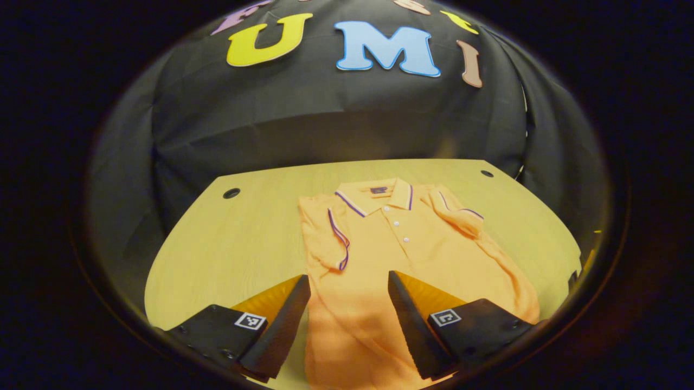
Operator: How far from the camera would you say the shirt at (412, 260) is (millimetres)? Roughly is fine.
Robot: The depth is 239 mm.
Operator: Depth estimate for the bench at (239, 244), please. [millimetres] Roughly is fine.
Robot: The bench at (239, 244) sits about 270 mm away.
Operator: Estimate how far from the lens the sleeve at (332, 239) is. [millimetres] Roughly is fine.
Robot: Looks like 269 mm.
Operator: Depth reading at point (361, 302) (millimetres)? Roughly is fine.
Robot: Depth: 186 mm.
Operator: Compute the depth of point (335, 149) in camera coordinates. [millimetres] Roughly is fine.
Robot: Maybe 557 mm.
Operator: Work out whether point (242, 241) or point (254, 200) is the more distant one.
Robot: Point (254, 200) is more distant.
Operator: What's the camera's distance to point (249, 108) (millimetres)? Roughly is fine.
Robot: Somewhere near 425 mm.
